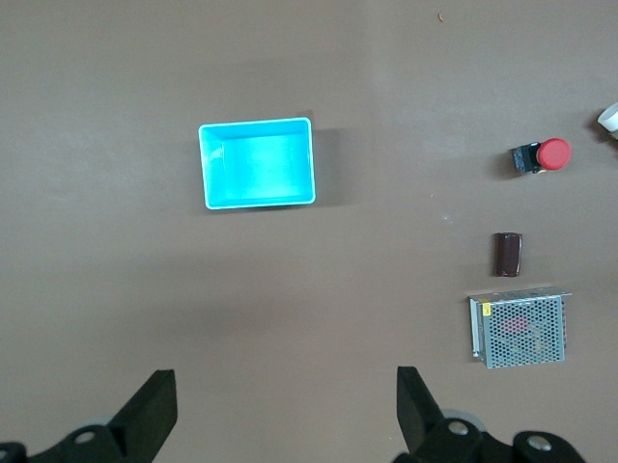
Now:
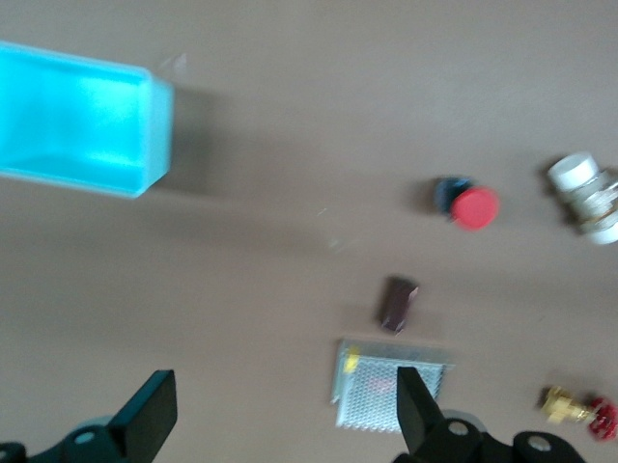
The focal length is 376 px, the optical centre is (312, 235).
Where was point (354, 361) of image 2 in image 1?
[487, 307]
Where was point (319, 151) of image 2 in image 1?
[420, 151]
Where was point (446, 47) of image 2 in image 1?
[494, 57]
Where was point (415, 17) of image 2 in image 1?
[467, 44]
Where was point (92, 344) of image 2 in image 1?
[269, 347]
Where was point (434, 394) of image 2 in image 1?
[560, 321]
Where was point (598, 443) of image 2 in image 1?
out of view
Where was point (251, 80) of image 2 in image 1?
[363, 113]
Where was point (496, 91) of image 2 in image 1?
[538, 76]
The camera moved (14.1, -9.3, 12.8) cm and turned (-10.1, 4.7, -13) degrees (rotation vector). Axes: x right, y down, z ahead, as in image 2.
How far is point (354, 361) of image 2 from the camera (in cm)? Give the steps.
Same point in image 1: (487, 307)
Lens distortion: small
Without the rotation = (487, 307) rotated by (10.1, -4.7, 13) degrees = (435, 271)
Disparity in y = 271 − 361 = -90 px
Pixels from centre = 271 − 235 = 36 px
Depth = (focal length × move down − pixels from centre × move ahead) ÷ disparity = (376 × (-9.3) − 36 × 12.8) ÷ (-90) = (-3496.8 − 460.8) ÷ (-90) = -3957.6 ÷ (-90) = 44.0 cm
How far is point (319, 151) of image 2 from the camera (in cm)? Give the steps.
Same point in image 1: (420, 151)
Lens distortion: small
Without the rotation = (420, 151) rotated by (10.1, -4.7, 13) degrees = (416, 106)
Disparity in x = 416 − 319 = 97 px
Pixels from centre = 416 − 312 = 104 px
Depth = (focal length × move right − pixels from centre × move ahead) ÷ disparity = (376 × 14.1 − 104 × 12.8) ÷ 97 = (5301.6 − 1331.2) ÷ 97 = 3970.4 ÷ 97 = 40.9 cm
